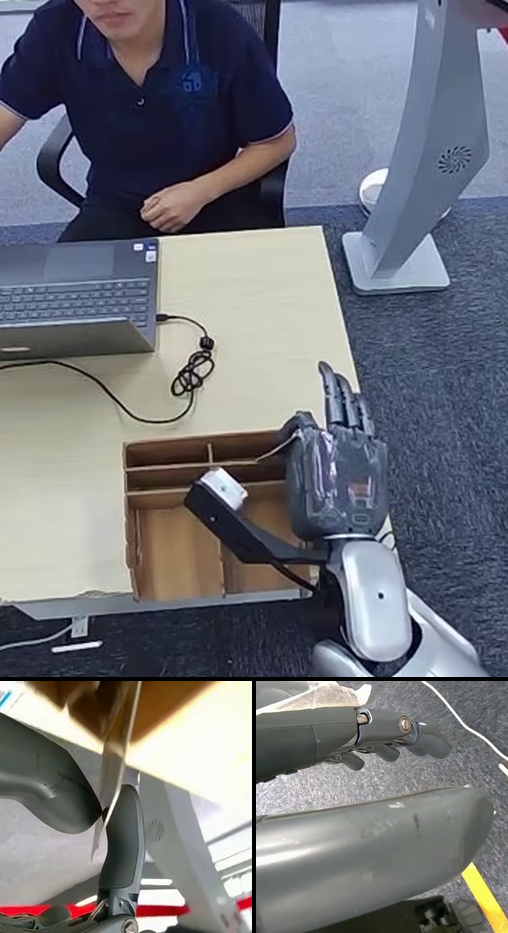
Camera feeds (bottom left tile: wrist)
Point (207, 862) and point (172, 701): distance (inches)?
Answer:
They're about 52.4 in apart.
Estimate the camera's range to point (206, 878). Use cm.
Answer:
It's about 131.4 cm away.
